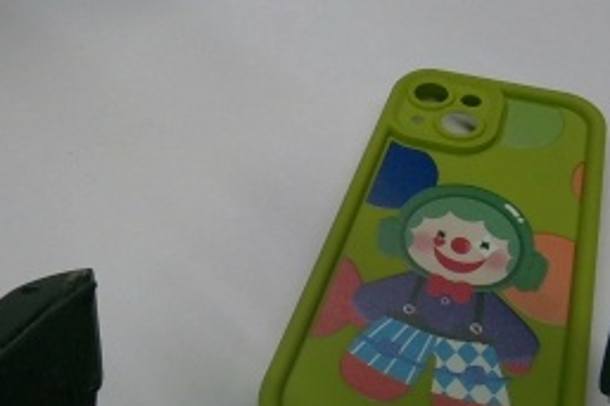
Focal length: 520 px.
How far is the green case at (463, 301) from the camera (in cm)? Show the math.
Physical size ≈ 7.6 cm
Edges: (306, 289), (590, 311)
Size in pixels = √((590 − 306)² + (311 − 289)²) = 285 px
Depth = focal length × physical size / size in pixels = 520 × 7.6 / 285 = 13.9 cm
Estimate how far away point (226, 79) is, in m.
0.224
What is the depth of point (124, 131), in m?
0.209
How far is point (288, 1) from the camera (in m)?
0.258
